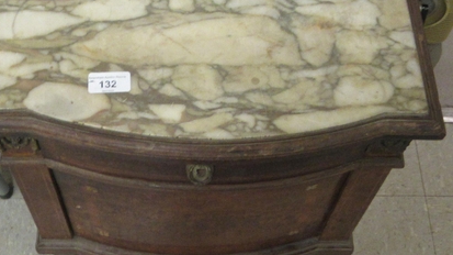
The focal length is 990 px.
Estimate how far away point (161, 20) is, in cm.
102.8
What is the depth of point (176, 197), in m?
1.041
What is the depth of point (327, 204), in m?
1.102
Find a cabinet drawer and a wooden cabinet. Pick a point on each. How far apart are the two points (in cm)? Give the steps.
Cabinet drawer: pixel (195, 212), depth ≈ 106.7 cm
Wooden cabinet: pixel (199, 56), depth ≈ 100.5 cm
Offset across the image ≈ 16.8 cm
Depth offset = 106.7 - 100.5 = 6.2 cm
Distance = √(offset across the image² + depth offset²) = √(16.8² + 6.2²) = 17.9 cm
